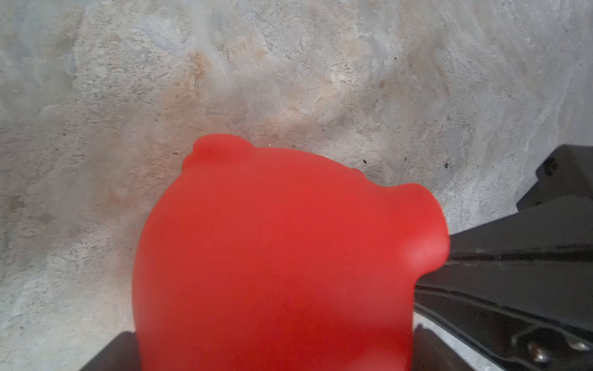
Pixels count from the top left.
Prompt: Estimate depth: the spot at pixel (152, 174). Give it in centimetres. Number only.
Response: 14

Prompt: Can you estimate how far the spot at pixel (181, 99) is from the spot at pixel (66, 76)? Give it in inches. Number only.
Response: 2

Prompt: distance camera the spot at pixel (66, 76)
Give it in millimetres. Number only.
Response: 123

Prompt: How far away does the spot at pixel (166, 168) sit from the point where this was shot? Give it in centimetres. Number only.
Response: 14

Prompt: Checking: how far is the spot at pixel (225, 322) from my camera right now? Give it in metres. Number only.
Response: 0.08

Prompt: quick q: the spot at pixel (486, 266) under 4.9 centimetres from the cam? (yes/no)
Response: no

